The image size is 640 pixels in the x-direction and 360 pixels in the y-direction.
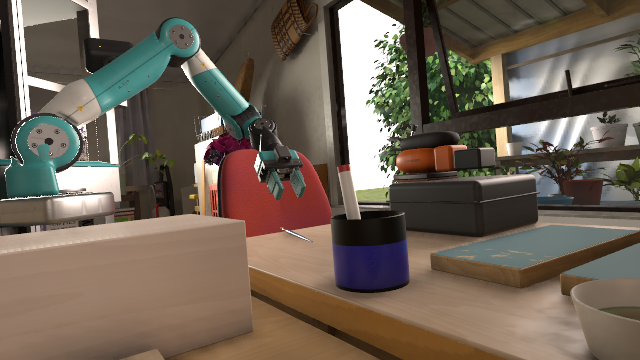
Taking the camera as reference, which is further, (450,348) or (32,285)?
(32,285)

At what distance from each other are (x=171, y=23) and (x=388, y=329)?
0.81m

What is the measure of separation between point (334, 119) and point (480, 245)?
1829mm

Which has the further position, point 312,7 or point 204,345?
point 312,7

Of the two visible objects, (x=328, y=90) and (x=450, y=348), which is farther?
(x=328, y=90)

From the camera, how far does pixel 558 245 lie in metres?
0.48

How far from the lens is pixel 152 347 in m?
0.38

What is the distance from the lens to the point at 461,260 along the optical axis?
45.0cm

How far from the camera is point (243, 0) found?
9.415 feet

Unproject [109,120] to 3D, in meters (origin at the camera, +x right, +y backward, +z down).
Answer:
(-0.571, -1.063, -0.161)

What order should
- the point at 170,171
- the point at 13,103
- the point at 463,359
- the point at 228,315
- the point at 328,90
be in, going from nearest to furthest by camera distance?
1. the point at 463,359
2. the point at 228,315
3. the point at 13,103
4. the point at 328,90
5. the point at 170,171

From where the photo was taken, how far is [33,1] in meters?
1.04

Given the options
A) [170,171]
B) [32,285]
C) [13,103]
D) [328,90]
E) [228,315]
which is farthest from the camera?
[170,171]

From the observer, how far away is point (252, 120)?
3.190 ft

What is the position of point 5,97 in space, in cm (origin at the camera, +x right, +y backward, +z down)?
(-68.0, -84.8, -17.8)

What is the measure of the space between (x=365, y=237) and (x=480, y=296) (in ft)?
0.41

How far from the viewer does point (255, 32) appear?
3.01 metres

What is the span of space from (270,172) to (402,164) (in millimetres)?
298

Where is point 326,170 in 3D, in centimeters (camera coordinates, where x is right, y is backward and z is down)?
(3.9, -235.7, -5.7)

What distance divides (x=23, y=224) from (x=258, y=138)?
0.48 metres

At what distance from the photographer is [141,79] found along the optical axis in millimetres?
836

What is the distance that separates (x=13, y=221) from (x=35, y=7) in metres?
0.71

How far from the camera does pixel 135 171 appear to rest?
3618mm
